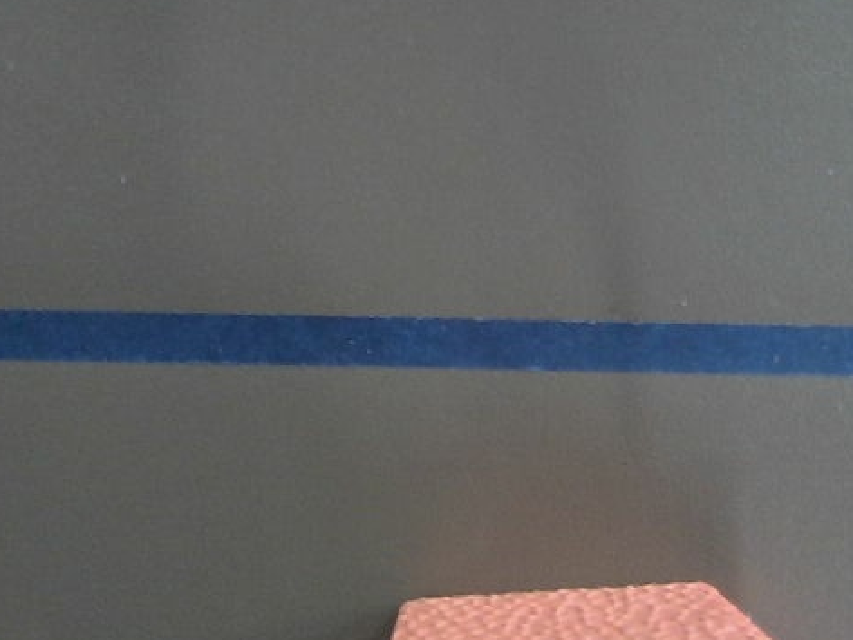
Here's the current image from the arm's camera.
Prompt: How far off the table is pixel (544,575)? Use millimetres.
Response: about 0 mm

